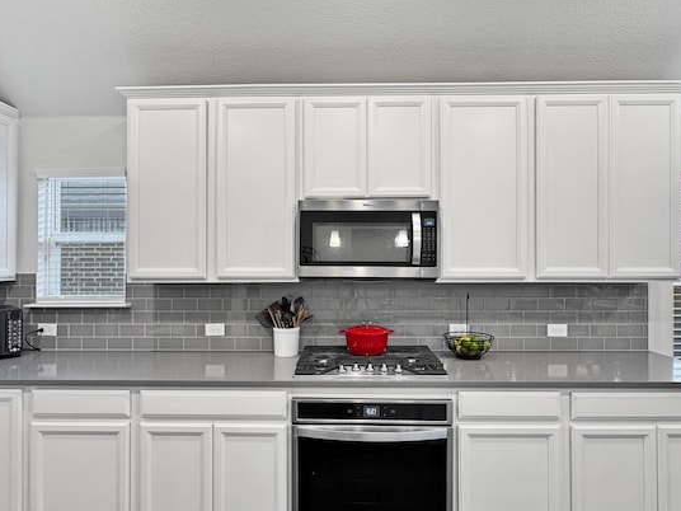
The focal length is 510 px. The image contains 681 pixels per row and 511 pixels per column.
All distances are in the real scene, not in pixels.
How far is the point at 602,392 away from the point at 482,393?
1.95 feet

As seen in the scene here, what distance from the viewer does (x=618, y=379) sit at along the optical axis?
99.9 inches

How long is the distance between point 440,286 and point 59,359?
2373 millimetres

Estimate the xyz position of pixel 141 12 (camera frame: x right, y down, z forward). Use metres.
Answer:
(-1.06, -1.29, 2.68)

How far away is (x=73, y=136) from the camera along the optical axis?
3.30m

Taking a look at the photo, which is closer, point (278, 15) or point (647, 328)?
point (278, 15)

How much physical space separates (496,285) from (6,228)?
10.2ft

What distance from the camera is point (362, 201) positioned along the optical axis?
282 cm

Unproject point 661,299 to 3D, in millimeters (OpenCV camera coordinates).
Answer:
(2036, 279, 3242)

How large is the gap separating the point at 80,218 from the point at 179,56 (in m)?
1.30

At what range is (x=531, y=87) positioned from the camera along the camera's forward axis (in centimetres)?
285

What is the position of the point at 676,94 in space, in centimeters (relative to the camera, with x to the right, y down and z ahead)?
(186, -89, 284)

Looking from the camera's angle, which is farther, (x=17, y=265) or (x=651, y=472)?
(x=17, y=265)

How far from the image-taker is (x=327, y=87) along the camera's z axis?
2856 millimetres

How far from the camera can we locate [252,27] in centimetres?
275

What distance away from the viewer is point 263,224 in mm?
2866

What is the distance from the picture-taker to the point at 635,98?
2.84 meters

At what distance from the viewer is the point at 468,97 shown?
9.39 feet

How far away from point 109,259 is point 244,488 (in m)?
1.78

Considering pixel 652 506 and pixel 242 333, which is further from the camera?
pixel 242 333

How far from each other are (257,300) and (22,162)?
1800 millimetres
